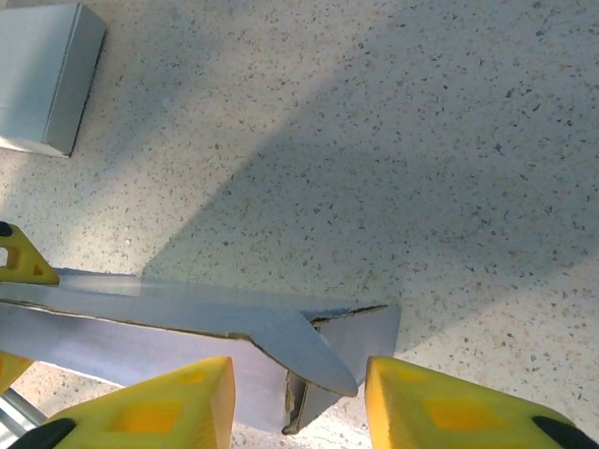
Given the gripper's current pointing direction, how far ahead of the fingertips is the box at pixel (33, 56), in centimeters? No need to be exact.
Looks like 33 centimeters.
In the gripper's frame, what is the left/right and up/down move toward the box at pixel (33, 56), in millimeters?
Move 246 millimeters to the left and 54 millimeters up.
